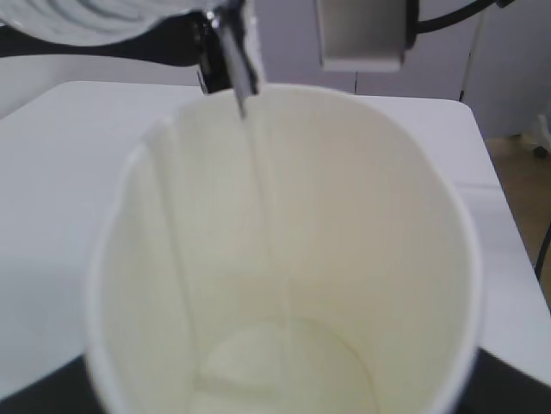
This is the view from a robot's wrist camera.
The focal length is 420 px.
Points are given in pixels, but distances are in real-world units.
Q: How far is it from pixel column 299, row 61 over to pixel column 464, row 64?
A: 610 mm.
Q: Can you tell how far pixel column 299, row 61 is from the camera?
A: 1536 mm.
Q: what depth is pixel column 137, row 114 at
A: 555 mm.
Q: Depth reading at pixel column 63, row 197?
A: 405 mm.
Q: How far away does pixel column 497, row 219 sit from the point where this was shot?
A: 366 mm.
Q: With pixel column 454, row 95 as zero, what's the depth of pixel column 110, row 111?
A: -1087 mm.
